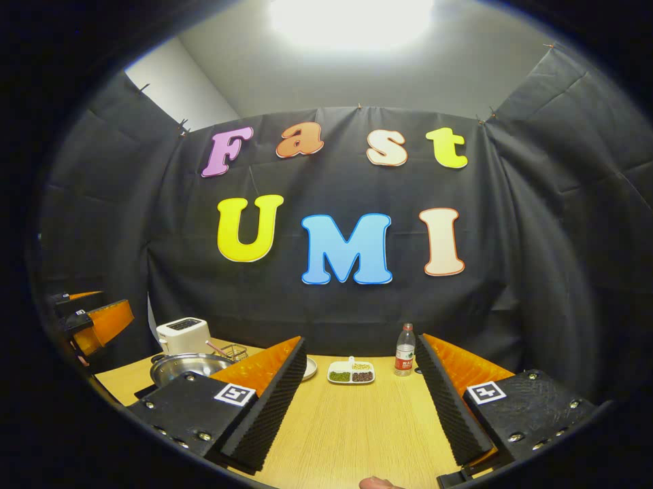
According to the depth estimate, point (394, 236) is 809 millimeters from the camera.
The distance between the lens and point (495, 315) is 632 millimeters.
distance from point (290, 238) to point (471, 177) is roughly 852 millimeters
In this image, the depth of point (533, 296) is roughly 487 millimeters.
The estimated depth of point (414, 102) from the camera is 1733 millimeters.
